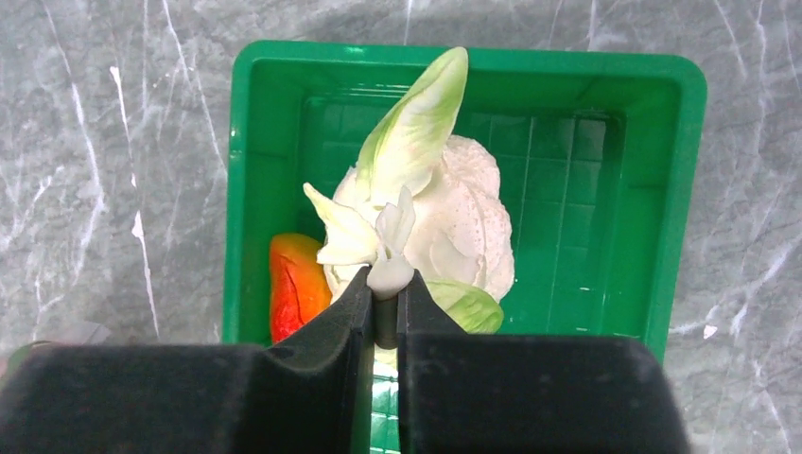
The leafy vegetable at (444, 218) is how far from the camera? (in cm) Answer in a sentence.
The leafy vegetable at (444, 218) sits about 18.0 cm away.

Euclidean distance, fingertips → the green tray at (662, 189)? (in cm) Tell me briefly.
Approximately 15.1 cm.

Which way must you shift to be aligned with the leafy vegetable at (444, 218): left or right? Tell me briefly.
My answer: right.

